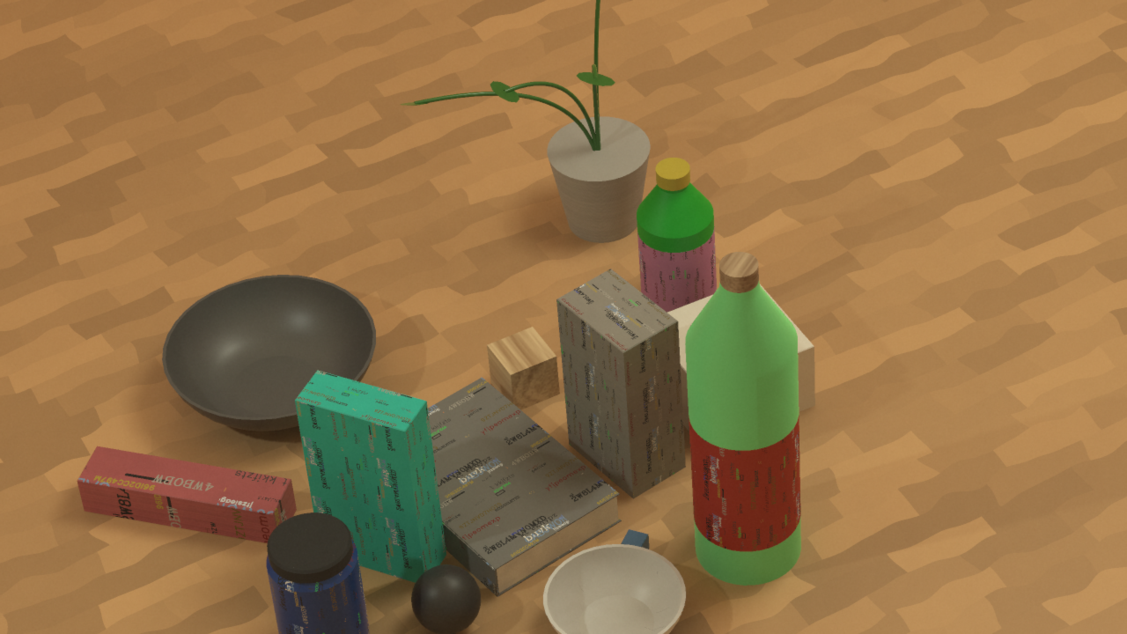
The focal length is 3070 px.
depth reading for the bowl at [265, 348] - 9.1 feet.
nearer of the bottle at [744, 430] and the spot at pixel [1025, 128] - The bottle at [744, 430].
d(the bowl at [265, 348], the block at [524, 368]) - 0.8 feet.
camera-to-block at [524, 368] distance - 8.8 feet.
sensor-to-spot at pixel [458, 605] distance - 8.1 feet.
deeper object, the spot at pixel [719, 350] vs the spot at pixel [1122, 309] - The spot at pixel [1122, 309].
